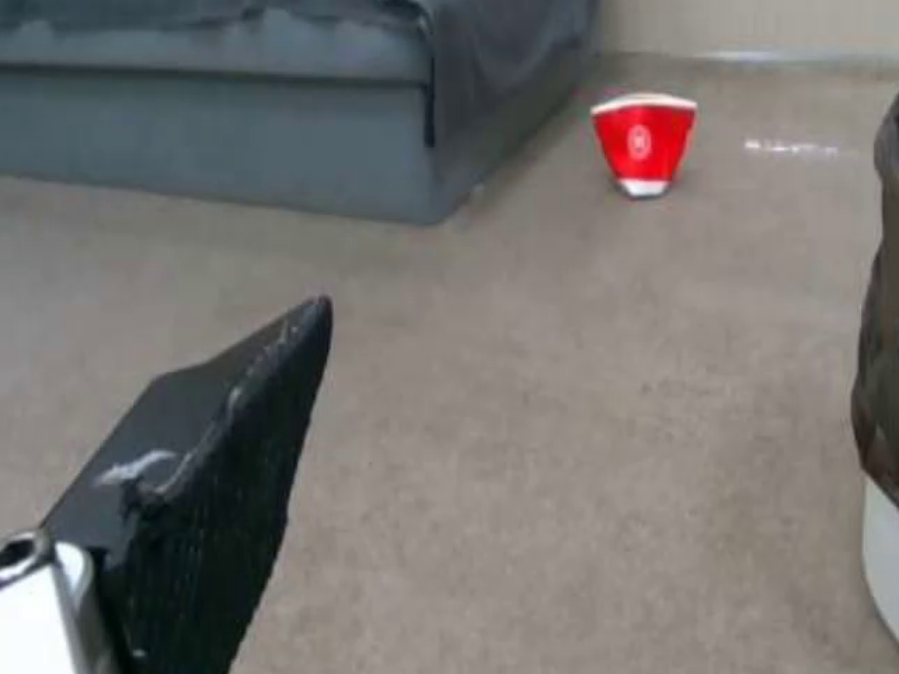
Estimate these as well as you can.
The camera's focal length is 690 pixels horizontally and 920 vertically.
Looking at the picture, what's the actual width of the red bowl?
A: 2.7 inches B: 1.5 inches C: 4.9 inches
C: 4.9 inches
